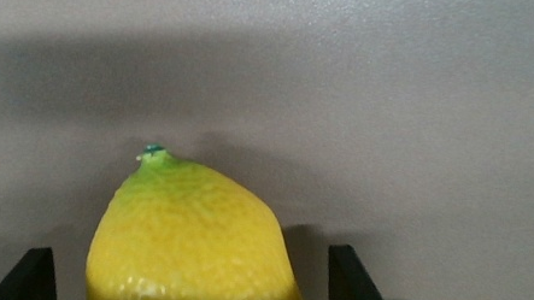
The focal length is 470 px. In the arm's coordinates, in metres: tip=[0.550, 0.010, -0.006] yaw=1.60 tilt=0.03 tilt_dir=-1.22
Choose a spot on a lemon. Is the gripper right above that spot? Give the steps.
Lemon: at (191, 276)
Going straight down, the gripper lands at: (192, 253)
Error right in the image ≈ 0.005 m
Error up in the image ≈ 0.022 m (measured in the arm's xy plane; from this camera angle, the point appears below the landing spot)
Image right, in the arm's axes = (cos(yaw), sin(yaw)) = (cos(1.60), sin(1.60)) = (-0.029, 1.000)
Image up, in the arm's axes = (-sin(yaw), cos(yaw)) = (-1.000, -0.029)
Move = error right × image right + error up × image up = 0.005 × (-0.029, 1.000) + 0.022 × (-1.000, -0.029) = (-0.022, 0.004) m
Goal = tip + move = (0.550, 0.010) + (-0.022, 0.004) = (0.528, 0.014) m
Length of the move = √((-0.022)² + 0.004²) = 0.022 m
Lined up (within 0.02 m)? 0.022 ≥ 0.02, so no
